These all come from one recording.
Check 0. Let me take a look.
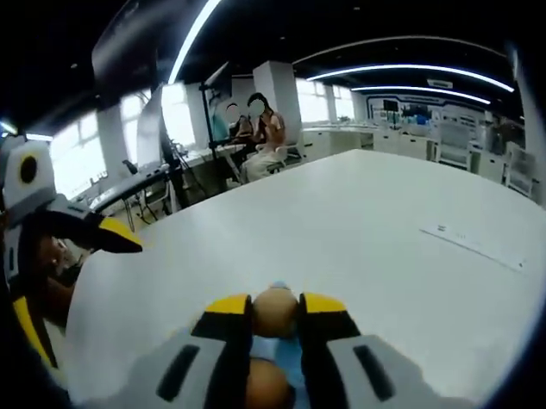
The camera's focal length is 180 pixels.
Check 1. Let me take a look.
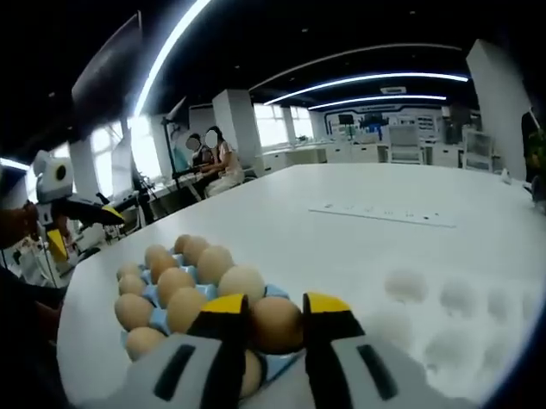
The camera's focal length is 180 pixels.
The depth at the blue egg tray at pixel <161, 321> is 103 mm.
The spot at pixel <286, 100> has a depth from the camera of 5414 mm.
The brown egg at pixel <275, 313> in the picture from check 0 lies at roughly 92 mm from the camera.
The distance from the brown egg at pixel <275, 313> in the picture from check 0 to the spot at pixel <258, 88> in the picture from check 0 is 4627 mm.
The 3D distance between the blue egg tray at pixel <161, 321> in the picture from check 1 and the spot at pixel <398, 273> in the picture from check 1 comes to 234 mm.
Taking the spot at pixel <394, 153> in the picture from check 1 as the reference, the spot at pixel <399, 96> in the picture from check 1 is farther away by 2323 mm.
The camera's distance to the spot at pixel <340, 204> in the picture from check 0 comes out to 334 mm.
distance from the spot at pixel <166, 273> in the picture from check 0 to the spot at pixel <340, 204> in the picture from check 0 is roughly 325 mm
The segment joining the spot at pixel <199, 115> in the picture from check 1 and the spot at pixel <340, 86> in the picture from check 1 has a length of 4399 mm.
